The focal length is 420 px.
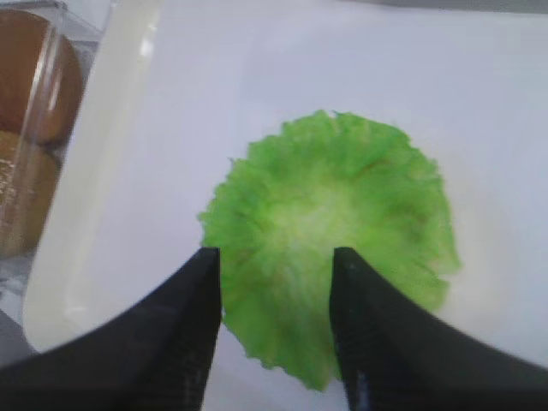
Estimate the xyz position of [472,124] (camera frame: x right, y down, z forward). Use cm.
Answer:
(8.2, -2.8, 17.6)

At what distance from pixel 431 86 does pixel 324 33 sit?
0.06m

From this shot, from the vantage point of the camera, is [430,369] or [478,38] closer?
[430,369]

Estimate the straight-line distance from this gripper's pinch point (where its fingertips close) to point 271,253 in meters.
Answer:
0.07

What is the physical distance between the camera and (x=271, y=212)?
7.75 inches

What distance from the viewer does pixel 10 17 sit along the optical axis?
0.929ft

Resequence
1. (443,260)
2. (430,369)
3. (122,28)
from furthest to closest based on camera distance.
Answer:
1. (122,28)
2. (443,260)
3. (430,369)

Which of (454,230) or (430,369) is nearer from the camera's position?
(430,369)

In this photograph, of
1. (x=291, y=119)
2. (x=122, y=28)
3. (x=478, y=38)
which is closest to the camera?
(x=478, y=38)

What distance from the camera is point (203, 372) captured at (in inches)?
4.01

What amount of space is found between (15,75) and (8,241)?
0.11 metres

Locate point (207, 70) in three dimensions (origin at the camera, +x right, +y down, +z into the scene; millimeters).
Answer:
(-41, -73, 252)

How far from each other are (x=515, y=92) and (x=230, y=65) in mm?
147

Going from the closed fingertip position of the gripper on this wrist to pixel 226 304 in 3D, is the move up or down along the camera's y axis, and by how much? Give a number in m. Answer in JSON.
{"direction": "down", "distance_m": 0.028}

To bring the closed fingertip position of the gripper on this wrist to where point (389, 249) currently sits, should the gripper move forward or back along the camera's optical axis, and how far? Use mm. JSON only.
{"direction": "forward", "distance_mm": 45}

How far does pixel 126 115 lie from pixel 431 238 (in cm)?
21.6

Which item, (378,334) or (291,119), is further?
(291,119)

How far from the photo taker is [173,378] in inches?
2.88

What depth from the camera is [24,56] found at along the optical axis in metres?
0.28

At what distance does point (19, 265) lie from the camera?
0.28 meters

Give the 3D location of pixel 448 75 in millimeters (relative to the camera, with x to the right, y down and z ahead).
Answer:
(75, -51, 183)

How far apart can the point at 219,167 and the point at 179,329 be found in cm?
16.8

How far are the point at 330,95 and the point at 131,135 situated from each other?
0.470 ft

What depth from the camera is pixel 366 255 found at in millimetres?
172

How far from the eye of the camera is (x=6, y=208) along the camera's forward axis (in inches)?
10.47

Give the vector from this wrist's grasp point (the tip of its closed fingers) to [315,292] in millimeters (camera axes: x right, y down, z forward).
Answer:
(17, 18, 59)

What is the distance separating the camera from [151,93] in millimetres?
275
